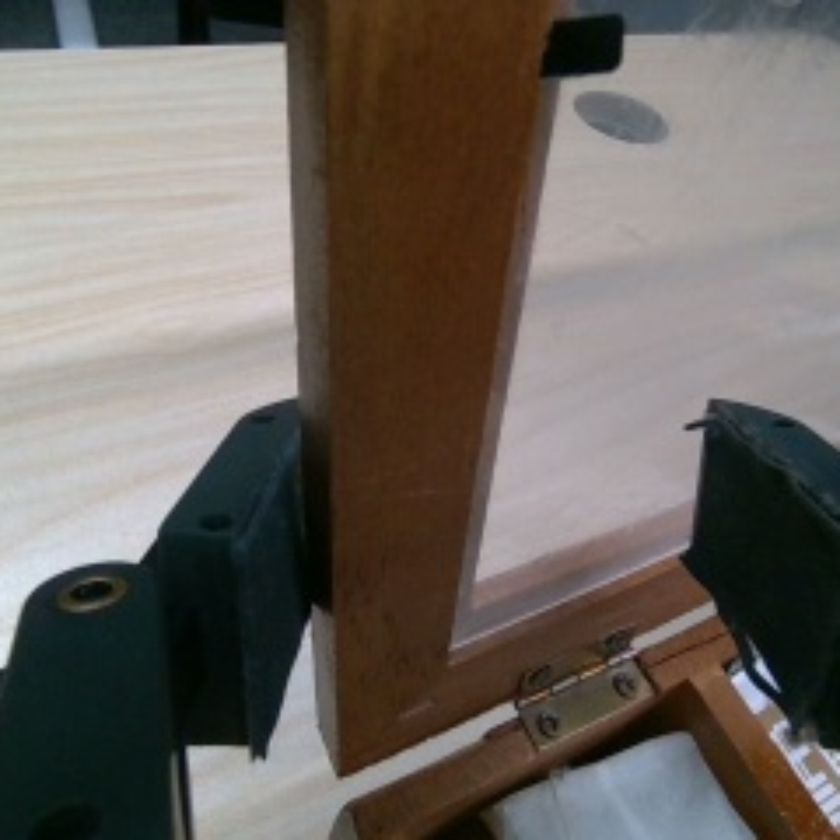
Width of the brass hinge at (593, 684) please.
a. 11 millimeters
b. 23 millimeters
a.

